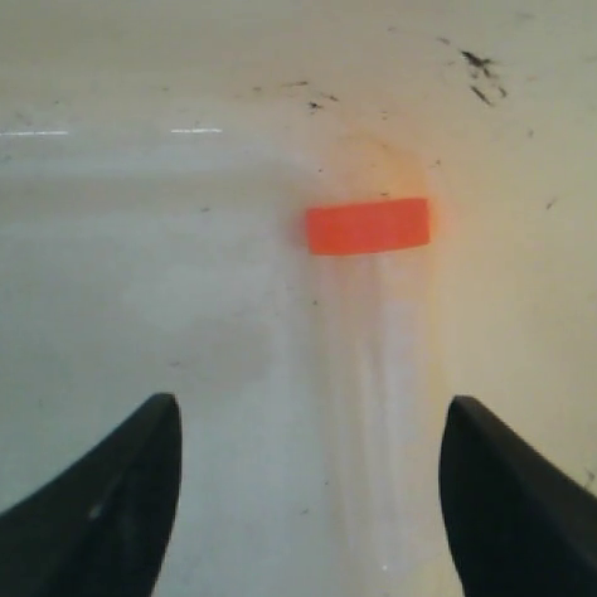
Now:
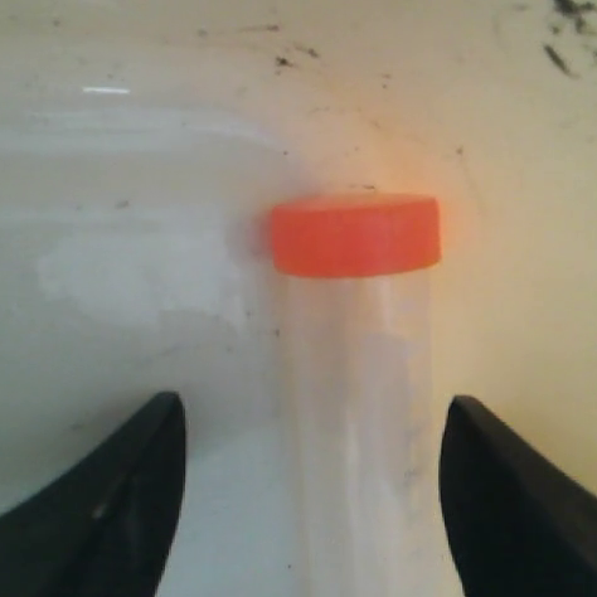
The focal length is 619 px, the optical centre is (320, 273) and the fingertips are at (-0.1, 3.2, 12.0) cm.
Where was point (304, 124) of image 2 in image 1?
[332, 149]
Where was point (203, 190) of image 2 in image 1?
[262, 201]
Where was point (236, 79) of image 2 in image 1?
[282, 120]
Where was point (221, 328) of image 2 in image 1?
[275, 296]
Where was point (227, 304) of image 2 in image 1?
[276, 280]
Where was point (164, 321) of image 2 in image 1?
[233, 293]
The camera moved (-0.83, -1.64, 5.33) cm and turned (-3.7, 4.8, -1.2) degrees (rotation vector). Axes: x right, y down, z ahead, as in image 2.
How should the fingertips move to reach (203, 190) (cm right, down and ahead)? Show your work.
In image 1: (262, 201)
Lens distortion: small
Without the rotation = (262, 201) rotated by (3.7, -4.8, 1.2) degrees = (210, 157)
Parallax in y = 157 - 190 = -33 px
Pixels from centre = 157 - 273 = -116 px
Depth = (focal length × move down - pixels from centre × move ahead) / parallax = (619 × (-1.64) - (-116) × 5.33) / (-33) = (-1015.16 - (-618.28)) / (-33) = -396.88 / (-33) = 12.0 cm
Right of the camera = (x - centre x) × depth / focal length = (203 - 320) × 12.0 / 619 = -2.3 cm
Down from the camera = (y - centre y) × depth / focal length = (190 - 273) × 12.0 / 619 = -1.6 cm
From the fingertips = (right, down, depth) - fingertips = (-2.3, -1.6, 12.0) - (-0.1, 3.2, 12.0) = (-2.2, -4.8, 0.0) cm
Between the fingers? no
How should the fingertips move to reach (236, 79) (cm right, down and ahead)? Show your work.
In image 1: (282, 120)
Lens distortion: small
Without the rotation = (282, 120) rotated by (3.7, -4.8, 1.2) degrees = (232, 74)
Parallax in y = 74 - 79 = -5 px, too small to triangulate
Depth by eye ≈ 11.8 cm
Right of the camera = (x - centre x) × depth / focal length = (236 - 320) × 11.8 / 619 = -1.6 cm
Down from the camera = (y - centre y) × depth / focal length = (79 - 273) × 11.8 / 619 = -3.7 cm
From the fingertips = (right, down, depth) - fingertips = (-1.6, -3.7, 11.8) - (-0.1, 3.2, 12.0) = (-1.5, -6.9, -0.2) cm
Between the fingers? no
